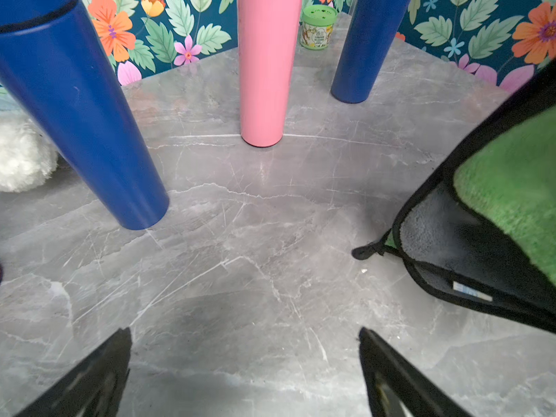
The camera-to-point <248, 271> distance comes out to 244 millimeters.
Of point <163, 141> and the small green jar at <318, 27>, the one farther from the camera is the small green jar at <318, 27>.
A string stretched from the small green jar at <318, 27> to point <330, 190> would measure 368 millimeters.
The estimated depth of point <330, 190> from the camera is 314 millimeters.
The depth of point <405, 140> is 380 millimeters.
